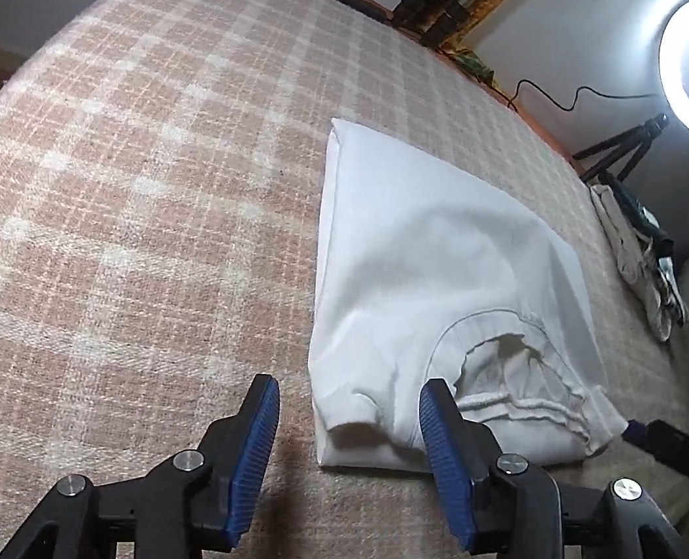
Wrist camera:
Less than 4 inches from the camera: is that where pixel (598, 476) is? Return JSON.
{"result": false}
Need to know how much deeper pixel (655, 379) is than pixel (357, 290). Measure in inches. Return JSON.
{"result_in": 9.8}
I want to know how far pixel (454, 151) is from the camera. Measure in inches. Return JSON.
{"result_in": 12.8}
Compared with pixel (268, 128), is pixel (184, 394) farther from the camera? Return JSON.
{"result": false}
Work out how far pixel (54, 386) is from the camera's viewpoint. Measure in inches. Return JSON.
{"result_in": 4.3}
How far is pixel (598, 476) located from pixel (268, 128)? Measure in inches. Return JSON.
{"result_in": 13.7}
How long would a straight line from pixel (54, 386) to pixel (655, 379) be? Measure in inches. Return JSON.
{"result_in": 24.7}
